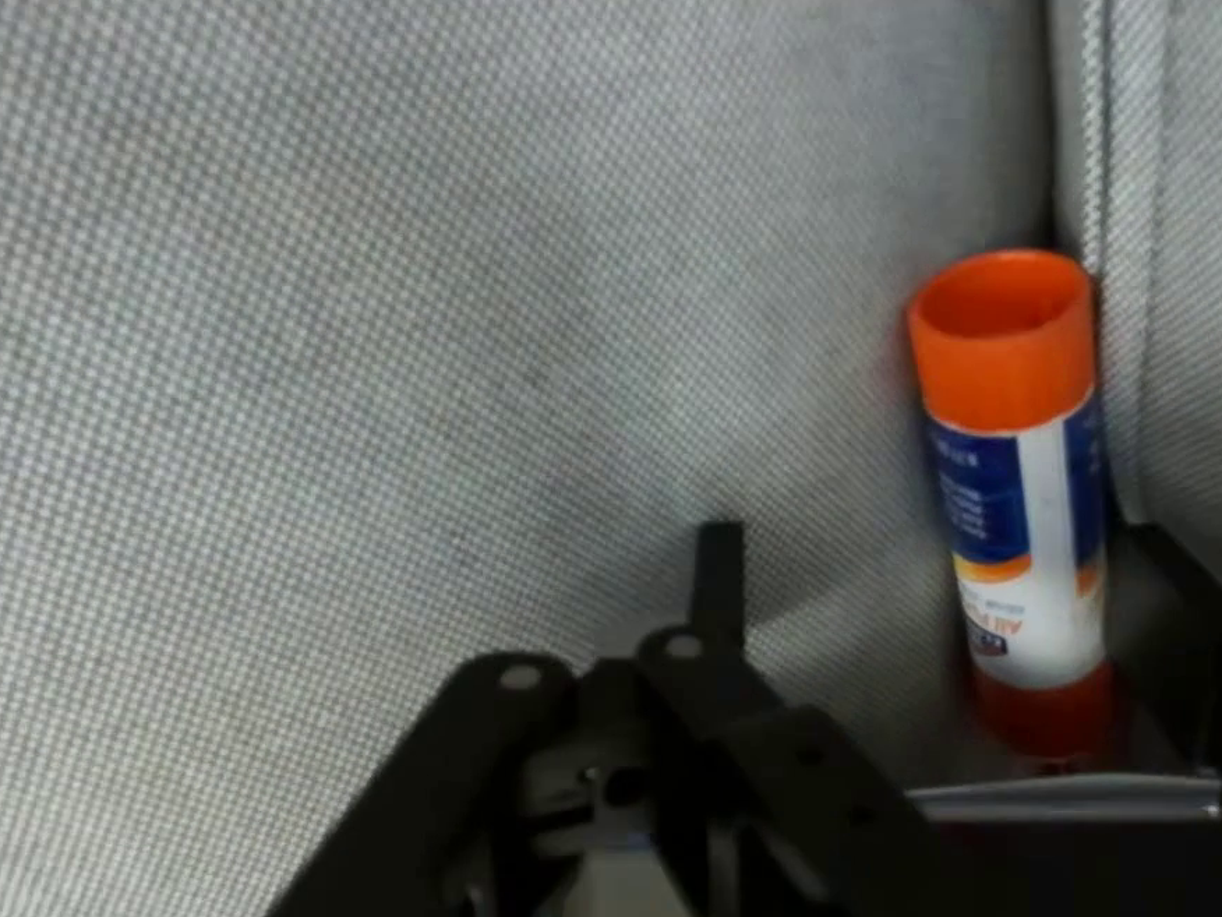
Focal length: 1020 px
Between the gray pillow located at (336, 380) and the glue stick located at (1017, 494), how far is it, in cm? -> 10.3 centimeters
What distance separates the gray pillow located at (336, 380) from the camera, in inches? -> 4.6 inches
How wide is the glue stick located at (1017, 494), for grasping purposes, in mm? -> 28 millimeters
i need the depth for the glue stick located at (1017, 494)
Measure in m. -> 0.164 meters
